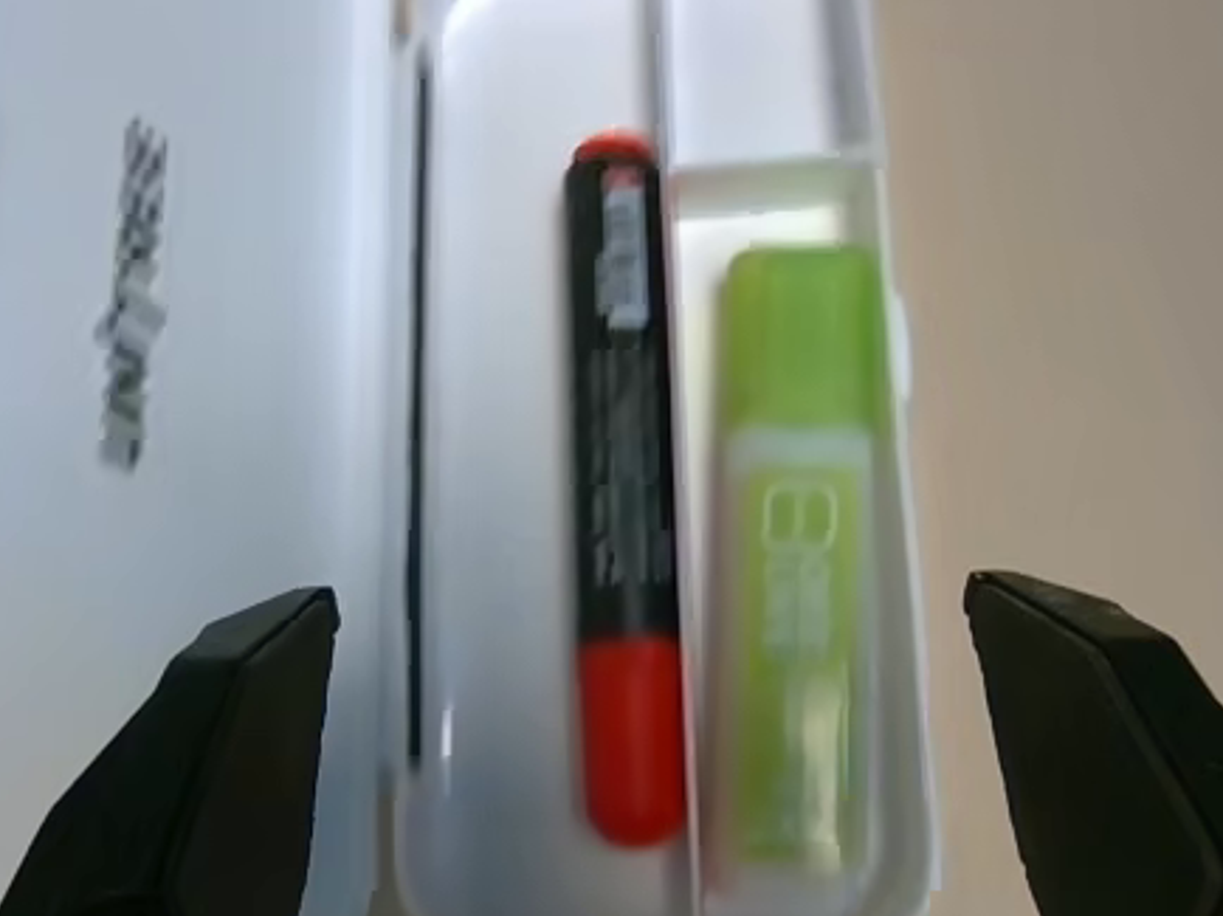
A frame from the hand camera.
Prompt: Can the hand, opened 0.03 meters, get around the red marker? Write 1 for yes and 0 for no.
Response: 1

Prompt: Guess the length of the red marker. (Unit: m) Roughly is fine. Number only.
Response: 0.12

